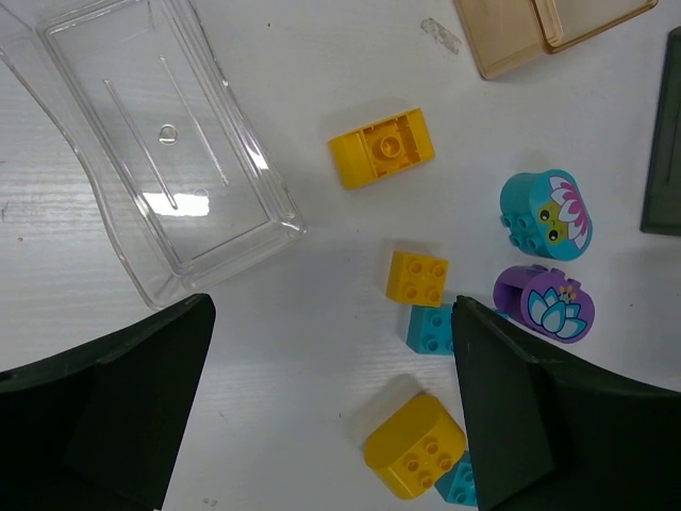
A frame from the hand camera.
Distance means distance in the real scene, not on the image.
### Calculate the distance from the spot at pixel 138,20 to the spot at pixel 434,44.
17.6 cm

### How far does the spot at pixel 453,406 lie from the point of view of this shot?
30.4 cm

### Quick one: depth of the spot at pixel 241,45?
24.0 cm

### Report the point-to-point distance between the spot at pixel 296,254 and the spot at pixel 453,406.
16.1 cm

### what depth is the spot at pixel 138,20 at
22.5 cm

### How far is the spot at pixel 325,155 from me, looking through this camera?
25.9 cm

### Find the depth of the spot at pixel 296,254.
26.2 cm

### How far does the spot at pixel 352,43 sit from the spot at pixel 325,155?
7.1 cm

